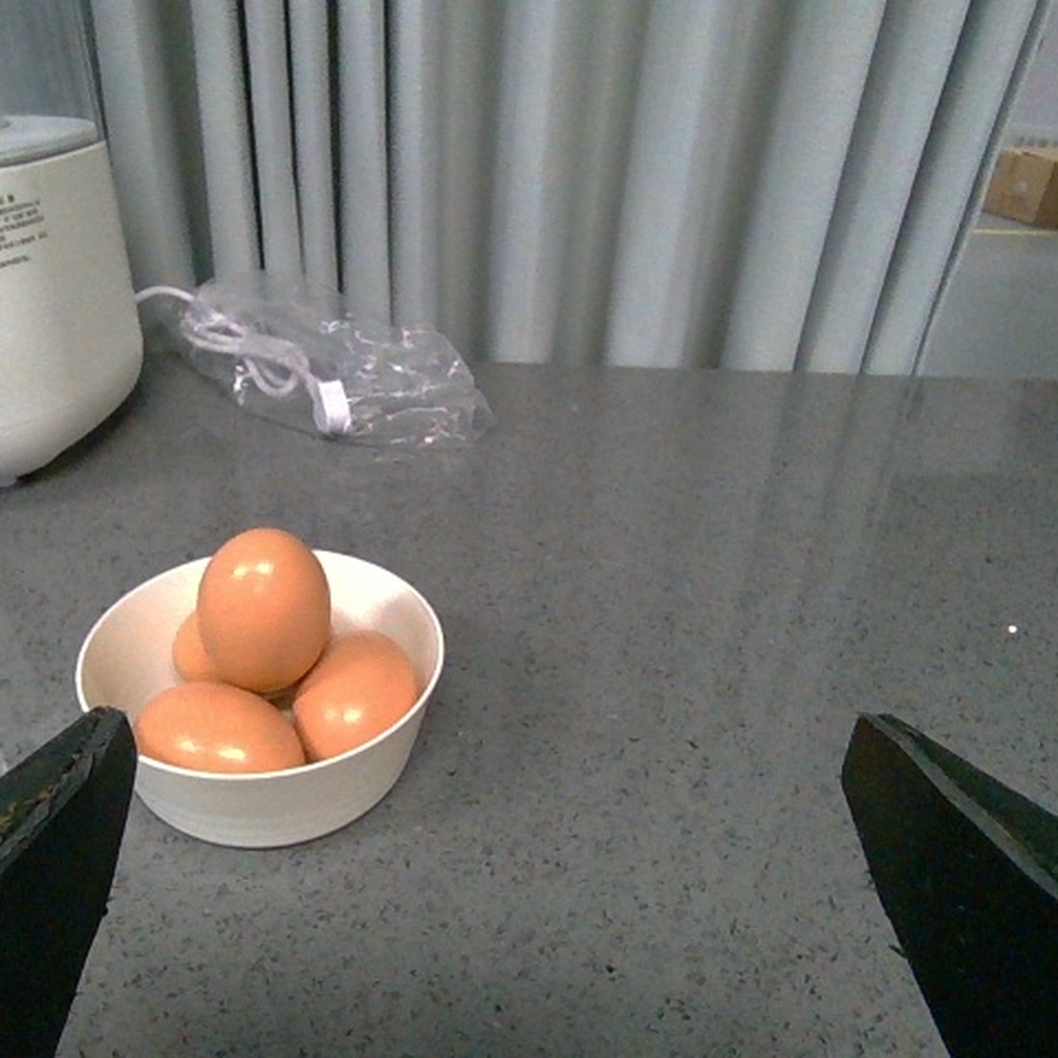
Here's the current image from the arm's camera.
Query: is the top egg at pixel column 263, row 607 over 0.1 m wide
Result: no
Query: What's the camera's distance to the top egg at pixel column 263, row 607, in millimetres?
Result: 269 mm
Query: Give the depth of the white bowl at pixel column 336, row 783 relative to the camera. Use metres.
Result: 0.253 m
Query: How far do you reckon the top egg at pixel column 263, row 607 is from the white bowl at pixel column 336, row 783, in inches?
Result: 2.3 in
